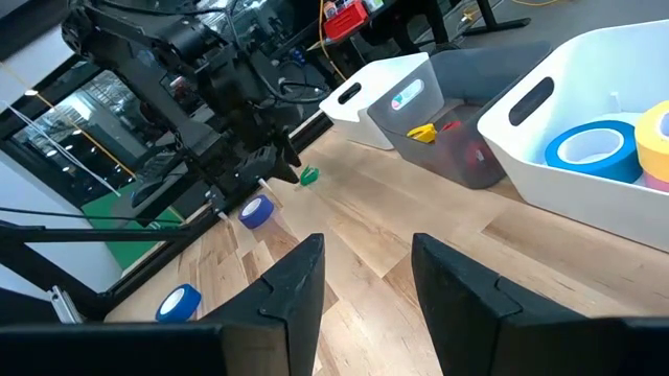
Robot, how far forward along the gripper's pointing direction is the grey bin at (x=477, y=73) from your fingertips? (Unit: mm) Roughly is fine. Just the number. 352
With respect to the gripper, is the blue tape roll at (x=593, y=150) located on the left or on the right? right
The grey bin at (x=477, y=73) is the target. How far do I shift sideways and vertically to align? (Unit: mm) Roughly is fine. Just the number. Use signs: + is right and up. [162, 43]
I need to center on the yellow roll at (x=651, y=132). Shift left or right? right
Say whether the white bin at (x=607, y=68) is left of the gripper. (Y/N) N
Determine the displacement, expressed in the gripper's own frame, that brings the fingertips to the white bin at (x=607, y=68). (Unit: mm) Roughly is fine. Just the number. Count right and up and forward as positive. [214, 52, 201]
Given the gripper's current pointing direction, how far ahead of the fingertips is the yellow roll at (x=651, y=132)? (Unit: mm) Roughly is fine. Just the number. 107
